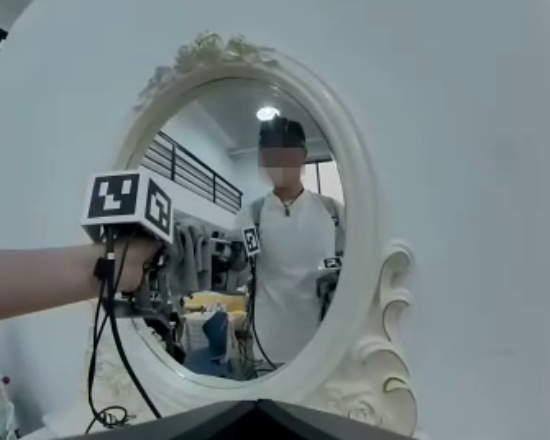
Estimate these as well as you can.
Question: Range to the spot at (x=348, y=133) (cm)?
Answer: 35.2cm

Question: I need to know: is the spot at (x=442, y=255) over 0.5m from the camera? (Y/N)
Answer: N

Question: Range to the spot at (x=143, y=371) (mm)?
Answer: 366mm

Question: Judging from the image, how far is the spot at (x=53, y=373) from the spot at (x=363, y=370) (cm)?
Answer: 76.0cm

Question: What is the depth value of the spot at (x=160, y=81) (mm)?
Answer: 464mm

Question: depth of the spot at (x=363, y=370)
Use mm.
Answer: 286mm

